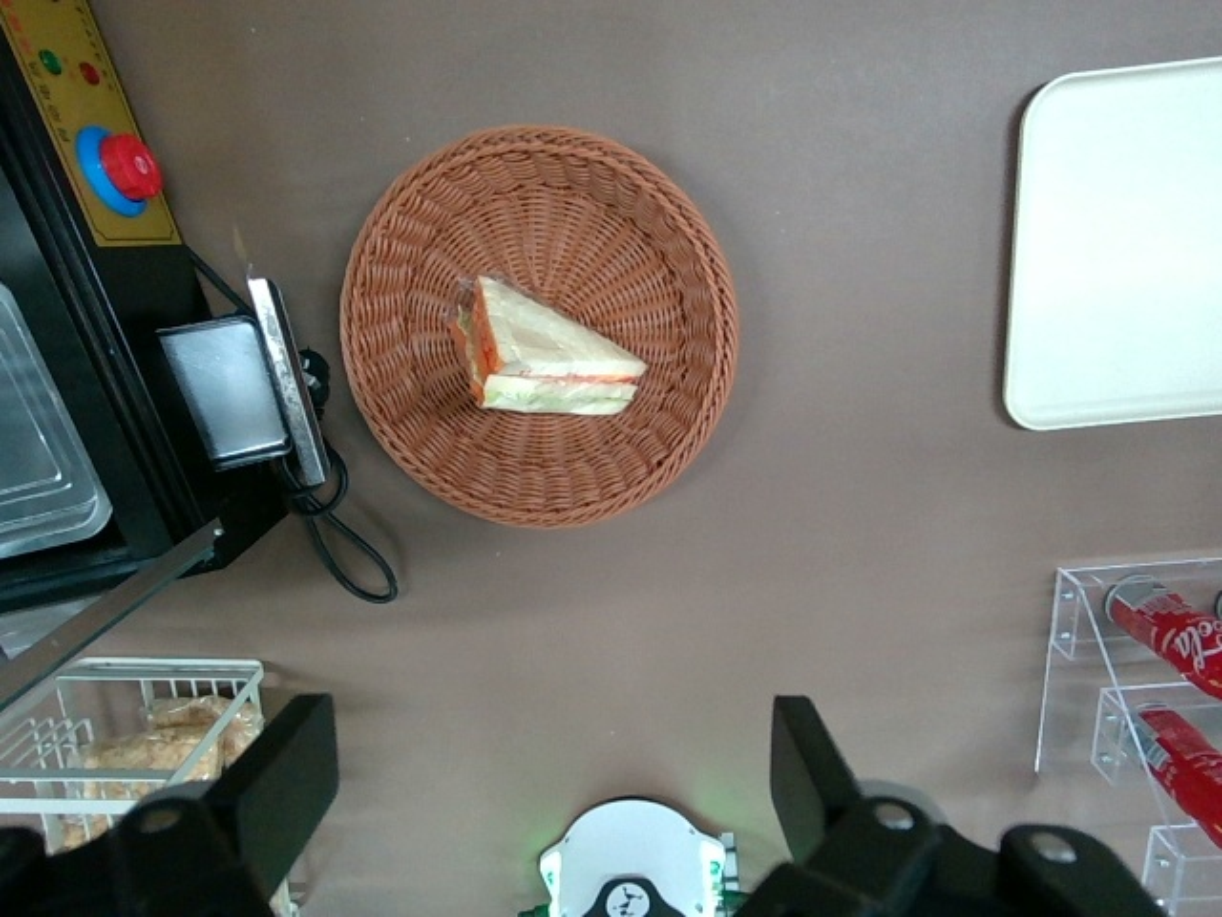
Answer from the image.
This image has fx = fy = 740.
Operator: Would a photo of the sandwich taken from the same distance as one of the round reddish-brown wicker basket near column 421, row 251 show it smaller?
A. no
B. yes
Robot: B.
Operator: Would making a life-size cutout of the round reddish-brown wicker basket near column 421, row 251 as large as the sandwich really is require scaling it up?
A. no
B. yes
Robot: A.
